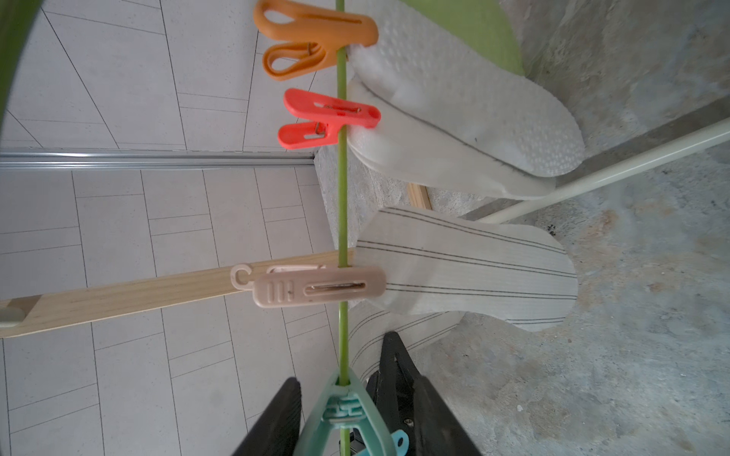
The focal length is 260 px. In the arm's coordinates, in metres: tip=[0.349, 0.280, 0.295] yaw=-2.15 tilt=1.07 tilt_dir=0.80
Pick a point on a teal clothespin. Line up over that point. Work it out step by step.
Teal clothespin: at (348, 406)
Where the gripper would land: (632, 257)
Error right in the picture ≈ -0.002 m
Error up in the picture ≈ -0.010 m
Picture right, in the arm's axes = (cos(yaw), sin(yaw)) = (cos(-2.15), sin(-2.15)) = (-0.547, -0.837)
Picture up, in the arm's axes = (-sin(yaw), cos(yaw)) = (0.837, -0.547)
Move = error right × picture right + error up × picture up = -0.002 × (-0.547, -0.837) + (-0.010) × (0.837, -0.547) = (-0.007, 0.007) m
New position = tip + move = (0.349, 0.280) + (-0.007, 0.007) = (0.342, 0.287) m
Length of the move = √((-0.007)² + 0.007²) = 0.010 m
Already lined up (within 0.02 m)? 0.010 < 0.02, so yes
